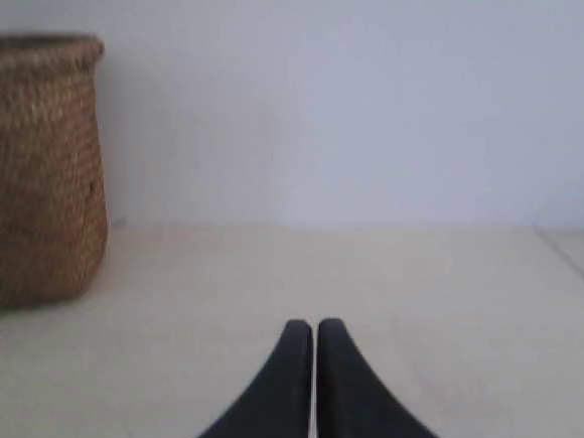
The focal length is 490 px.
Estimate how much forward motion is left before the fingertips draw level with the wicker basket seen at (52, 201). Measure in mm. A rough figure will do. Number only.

348

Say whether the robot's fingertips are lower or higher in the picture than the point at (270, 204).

lower

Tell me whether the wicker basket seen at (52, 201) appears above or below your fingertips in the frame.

above

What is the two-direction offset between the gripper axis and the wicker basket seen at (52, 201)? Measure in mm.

left by 247, down by 77

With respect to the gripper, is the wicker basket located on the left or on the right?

left

